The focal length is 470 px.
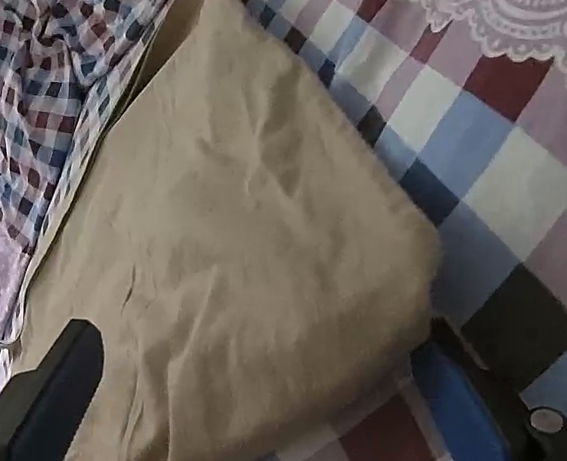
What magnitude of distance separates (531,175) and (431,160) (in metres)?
0.034

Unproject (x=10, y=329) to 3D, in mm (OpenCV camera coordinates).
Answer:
(-431, 165, 652)

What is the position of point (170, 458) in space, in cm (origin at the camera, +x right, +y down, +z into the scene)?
(-3.9, 8.1, 15.0)

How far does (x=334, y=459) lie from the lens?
131mm

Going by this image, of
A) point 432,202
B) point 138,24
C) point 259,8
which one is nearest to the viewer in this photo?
point 432,202

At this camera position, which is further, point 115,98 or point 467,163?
point 115,98

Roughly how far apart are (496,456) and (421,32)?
142 millimetres

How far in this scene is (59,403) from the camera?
0.276 feet

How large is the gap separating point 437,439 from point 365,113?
0.116 m

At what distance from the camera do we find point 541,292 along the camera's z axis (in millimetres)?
98

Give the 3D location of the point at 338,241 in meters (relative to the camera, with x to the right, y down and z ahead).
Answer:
(0.016, 0.003, 0.135)

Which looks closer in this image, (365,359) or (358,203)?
(365,359)

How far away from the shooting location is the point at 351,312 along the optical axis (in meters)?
0.117

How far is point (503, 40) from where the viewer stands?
0.119 meters

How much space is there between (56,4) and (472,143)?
26.33 inches

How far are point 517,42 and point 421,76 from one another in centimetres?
4.0

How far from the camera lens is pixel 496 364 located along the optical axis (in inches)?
4.02

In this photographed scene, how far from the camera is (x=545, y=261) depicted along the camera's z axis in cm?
9.9

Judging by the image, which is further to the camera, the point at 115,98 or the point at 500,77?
the point at 115,98

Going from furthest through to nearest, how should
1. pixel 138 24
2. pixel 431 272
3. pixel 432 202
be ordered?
pixel 138 24 → pixel 432 202 → pixel 431 272

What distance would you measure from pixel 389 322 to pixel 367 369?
1.4cm

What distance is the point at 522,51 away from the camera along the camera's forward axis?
4.43 inches

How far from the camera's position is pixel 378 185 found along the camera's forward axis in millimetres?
132
